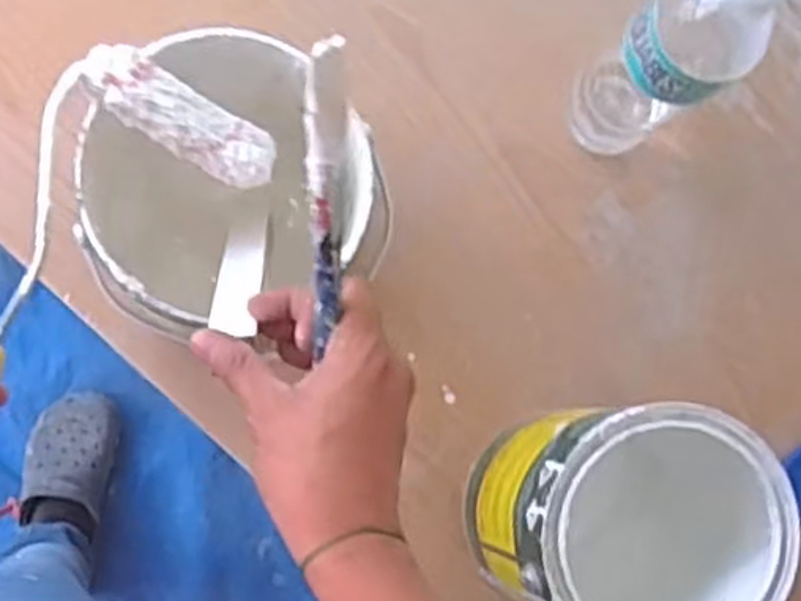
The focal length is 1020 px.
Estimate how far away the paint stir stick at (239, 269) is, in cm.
61.7
